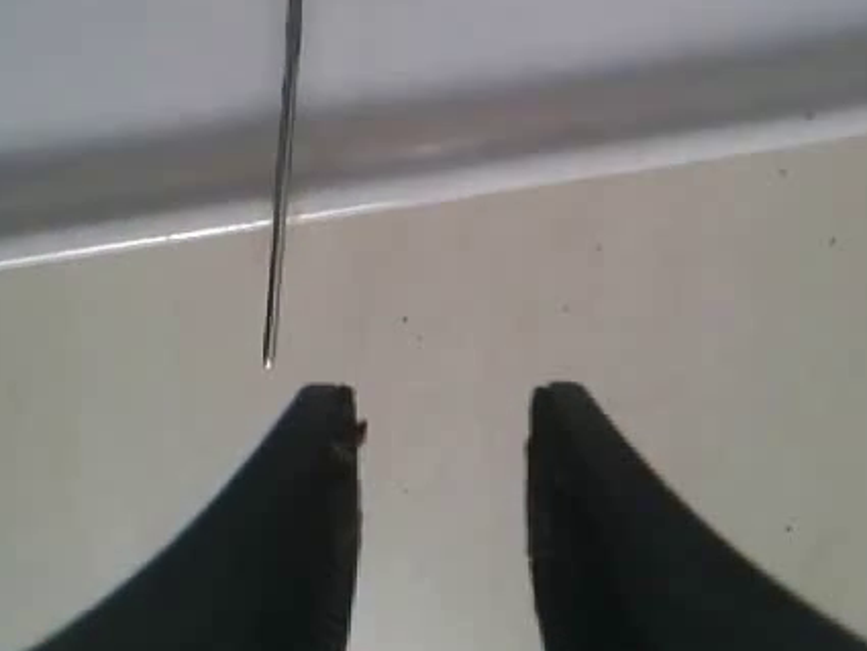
**Report fingertip-to-thin grey metal skewer range. Use cm. Tell me briefly.**
Estimated at 8.7 cm.

